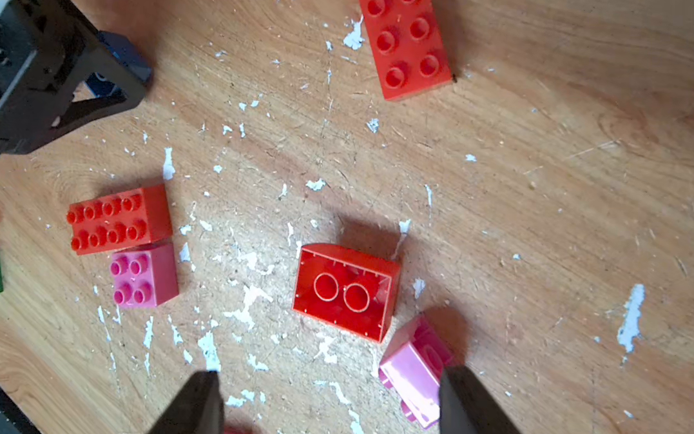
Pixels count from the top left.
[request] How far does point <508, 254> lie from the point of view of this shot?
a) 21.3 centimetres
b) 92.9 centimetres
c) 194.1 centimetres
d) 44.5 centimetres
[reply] a
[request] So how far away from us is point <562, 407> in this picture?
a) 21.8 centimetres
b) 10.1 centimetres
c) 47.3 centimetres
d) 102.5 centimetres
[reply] a
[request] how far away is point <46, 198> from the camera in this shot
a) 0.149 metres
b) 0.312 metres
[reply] b
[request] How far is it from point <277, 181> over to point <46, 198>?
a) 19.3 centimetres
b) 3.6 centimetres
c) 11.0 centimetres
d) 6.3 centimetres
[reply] a
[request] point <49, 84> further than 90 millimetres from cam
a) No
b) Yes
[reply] b
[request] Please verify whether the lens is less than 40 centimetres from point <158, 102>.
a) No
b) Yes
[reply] b
